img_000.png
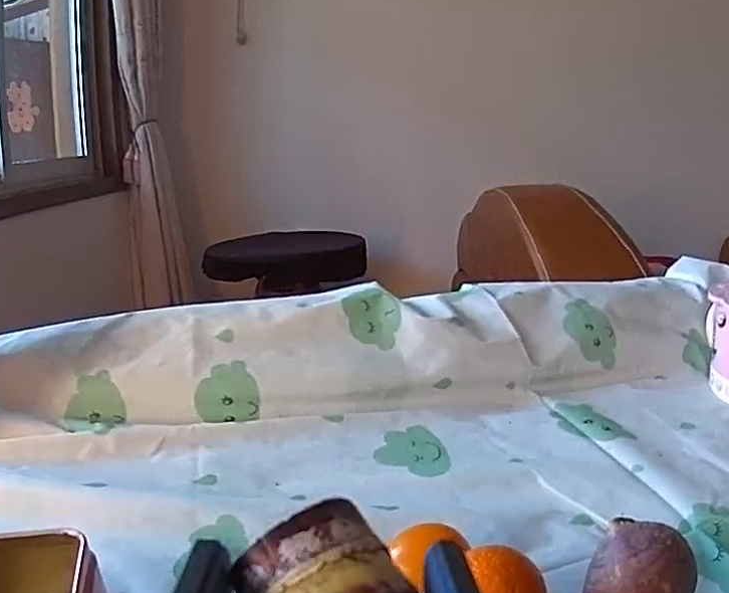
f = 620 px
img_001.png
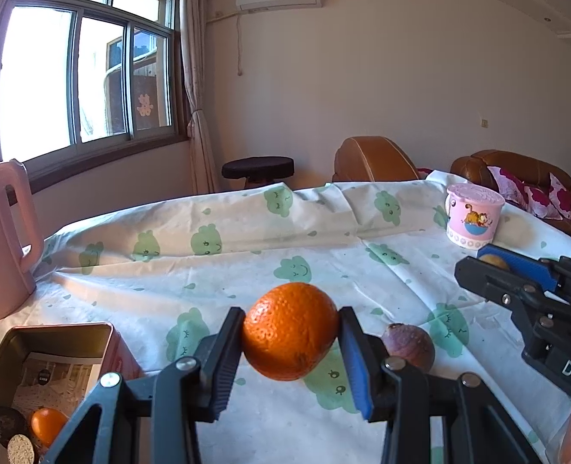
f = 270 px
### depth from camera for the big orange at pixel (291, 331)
around 9 centimeters

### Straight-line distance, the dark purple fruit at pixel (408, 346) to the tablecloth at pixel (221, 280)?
around 22 centimeters

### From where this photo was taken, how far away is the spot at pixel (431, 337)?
around 19 centimeters

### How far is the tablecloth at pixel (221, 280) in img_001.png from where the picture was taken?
around 30 centimeters

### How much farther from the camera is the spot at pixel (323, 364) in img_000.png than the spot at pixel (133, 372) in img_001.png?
26 centimeters

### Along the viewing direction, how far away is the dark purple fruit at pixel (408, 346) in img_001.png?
around 14 centimeters

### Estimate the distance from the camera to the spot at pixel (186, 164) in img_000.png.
around 252 centimeters

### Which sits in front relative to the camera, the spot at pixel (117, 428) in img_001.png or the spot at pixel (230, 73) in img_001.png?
the spot at pixel (117, 428) in img_001.png

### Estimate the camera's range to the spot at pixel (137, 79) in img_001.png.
around 150 centimeters

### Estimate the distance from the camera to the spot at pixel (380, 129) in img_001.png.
around 223 centimeters

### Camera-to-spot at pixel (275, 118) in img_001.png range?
around 231 centimeters

